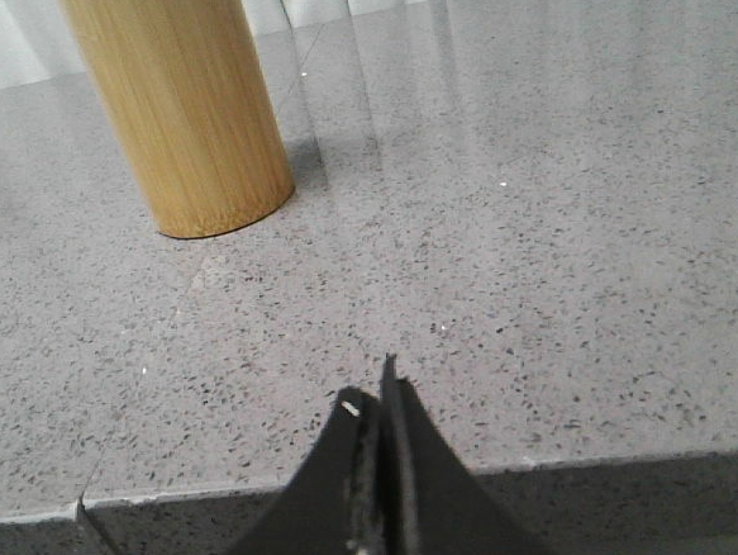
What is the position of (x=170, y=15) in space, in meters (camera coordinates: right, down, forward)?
(-0.085, -0.112, 0.266)

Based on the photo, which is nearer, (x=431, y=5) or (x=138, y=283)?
(x=138, y=283)

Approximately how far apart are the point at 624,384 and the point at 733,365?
0.03 metres

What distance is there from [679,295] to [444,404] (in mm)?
89

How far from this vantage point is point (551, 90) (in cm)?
39.2

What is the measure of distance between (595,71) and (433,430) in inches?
14.62

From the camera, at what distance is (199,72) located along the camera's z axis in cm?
28.1

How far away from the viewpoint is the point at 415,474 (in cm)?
8.3

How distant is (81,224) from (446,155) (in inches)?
8.62

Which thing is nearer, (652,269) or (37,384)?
(652,269)

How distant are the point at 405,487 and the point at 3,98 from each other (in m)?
0.83

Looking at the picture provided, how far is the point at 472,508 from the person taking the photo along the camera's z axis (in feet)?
0.25

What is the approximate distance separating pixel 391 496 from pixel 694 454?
0.11 meters

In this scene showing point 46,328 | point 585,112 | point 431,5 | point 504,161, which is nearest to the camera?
point 46,328

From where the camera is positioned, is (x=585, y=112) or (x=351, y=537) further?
(x=585, y=112)

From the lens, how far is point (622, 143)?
31.2 centimetres

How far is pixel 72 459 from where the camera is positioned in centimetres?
20.9

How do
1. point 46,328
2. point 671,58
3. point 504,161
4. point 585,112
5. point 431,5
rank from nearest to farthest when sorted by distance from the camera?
point 46,328 < point 504,161 < point 585,112 < point 671,58 < point 431,5

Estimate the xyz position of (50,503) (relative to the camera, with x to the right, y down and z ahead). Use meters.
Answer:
(-0.099, 0.070, 0.196)

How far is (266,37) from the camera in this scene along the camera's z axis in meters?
0.71

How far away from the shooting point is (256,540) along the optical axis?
0.07 m

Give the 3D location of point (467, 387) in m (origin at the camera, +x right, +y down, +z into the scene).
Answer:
(0.031, 0.035, 0.198)

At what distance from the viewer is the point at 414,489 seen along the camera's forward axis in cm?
8.0
